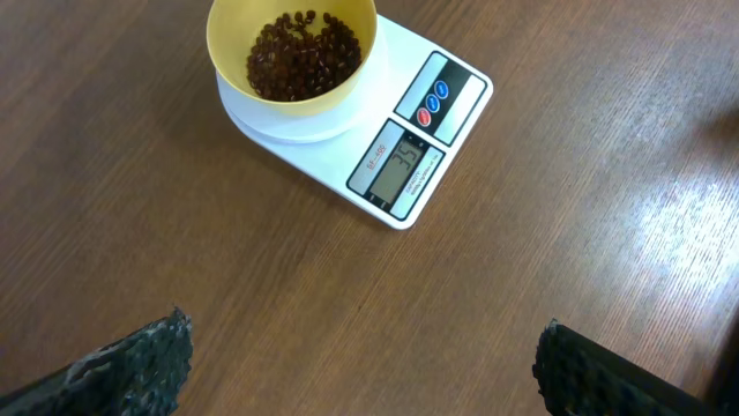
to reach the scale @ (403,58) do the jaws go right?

yes

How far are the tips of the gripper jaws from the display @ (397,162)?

22.1 cm

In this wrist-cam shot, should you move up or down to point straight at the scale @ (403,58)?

up

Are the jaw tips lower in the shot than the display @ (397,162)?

yes

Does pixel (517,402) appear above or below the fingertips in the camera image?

below

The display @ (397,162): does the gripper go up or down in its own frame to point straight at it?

down

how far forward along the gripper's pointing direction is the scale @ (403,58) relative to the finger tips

27.1 cm

